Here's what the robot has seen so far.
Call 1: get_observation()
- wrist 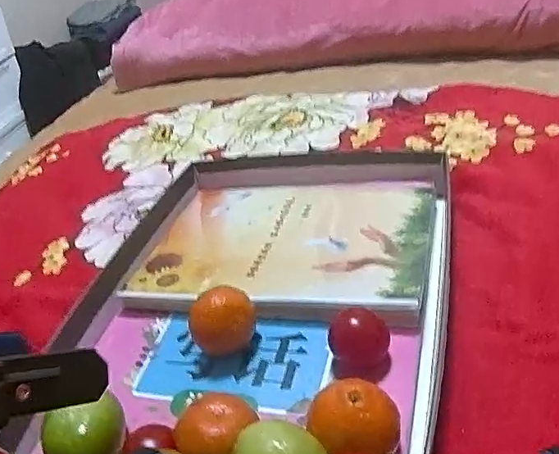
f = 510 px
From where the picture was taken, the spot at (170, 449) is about 8 inches away.
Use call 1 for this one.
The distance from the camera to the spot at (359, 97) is 22 inches.
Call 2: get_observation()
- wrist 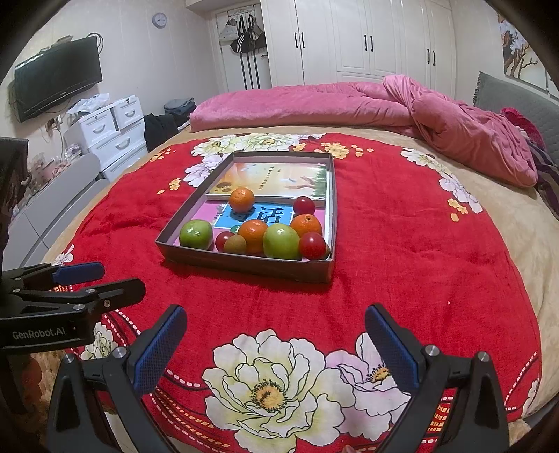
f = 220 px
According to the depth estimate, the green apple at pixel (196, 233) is 10 inches from the camera.
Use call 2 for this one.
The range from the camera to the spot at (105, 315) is 8 inches.
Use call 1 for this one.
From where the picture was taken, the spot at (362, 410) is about 8 inches away.
